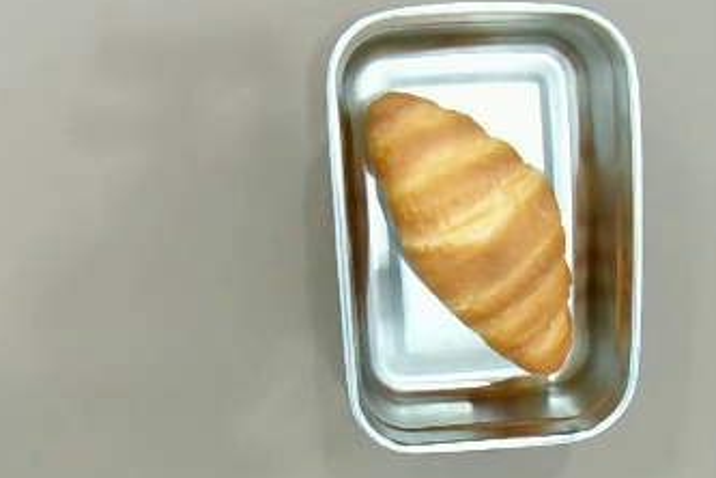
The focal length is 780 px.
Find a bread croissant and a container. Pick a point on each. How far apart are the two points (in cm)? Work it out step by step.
Bread croissant: pixel (476, 212), depth ~ 30.8 cm
Container: pixel (542, 72), depth ~ 33.5 cm
Difference across the image ~ 8.3 cm
Depth difference = 33.5 - 30.8 = 2.7 cm
Straight-line distance = sqrt(difference across the image**2 + depth difference**2) = sqrt(8.3**2 + 2.7**2) = 8.7 cm
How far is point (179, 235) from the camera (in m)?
0.366
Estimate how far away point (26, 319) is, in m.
0.381
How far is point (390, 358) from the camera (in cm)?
37.6
